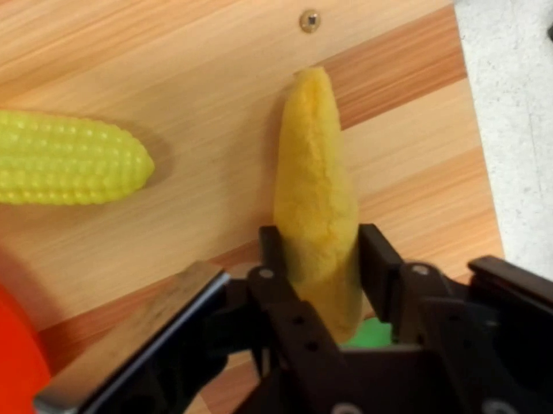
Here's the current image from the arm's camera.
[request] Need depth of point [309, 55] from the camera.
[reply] 0.162 metres.
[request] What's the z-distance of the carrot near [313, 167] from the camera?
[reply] 0.151 metres.
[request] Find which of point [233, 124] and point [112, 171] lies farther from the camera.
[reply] Point [233, 124].
